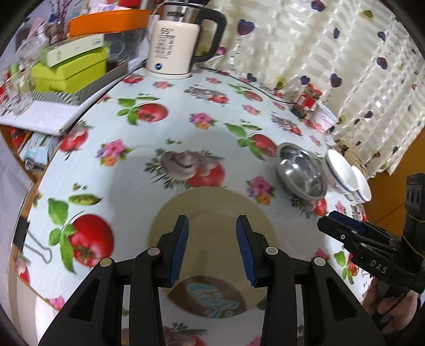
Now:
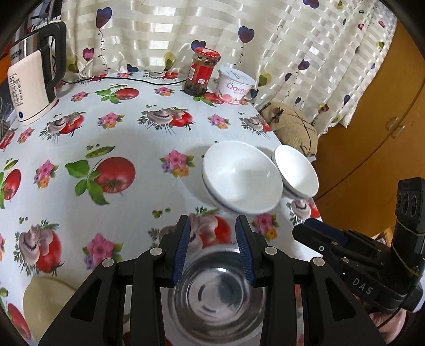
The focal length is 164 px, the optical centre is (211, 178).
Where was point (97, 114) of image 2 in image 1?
[237, 101]
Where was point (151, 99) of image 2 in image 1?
[273, 108]
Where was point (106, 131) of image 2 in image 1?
[250, 116]
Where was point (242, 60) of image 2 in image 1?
[329, 100]
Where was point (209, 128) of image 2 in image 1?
[311, 142]
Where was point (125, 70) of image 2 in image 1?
[245, 77]
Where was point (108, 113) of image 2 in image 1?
[247, 104]
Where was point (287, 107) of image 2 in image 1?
[350, 146]
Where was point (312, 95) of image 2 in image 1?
[370, 141]
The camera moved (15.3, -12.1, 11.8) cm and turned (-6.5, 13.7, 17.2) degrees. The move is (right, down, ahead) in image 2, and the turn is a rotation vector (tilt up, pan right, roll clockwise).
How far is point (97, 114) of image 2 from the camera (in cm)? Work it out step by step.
Match in image 1: (237, 101)
Lens distortion: too large to triangulate
Depth ≈ 27.1 cm
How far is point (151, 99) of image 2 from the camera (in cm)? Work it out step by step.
Match in image 1: (273, 108)
Lens distortion: too large to triangulate
Depth ≈ 34.9 cm
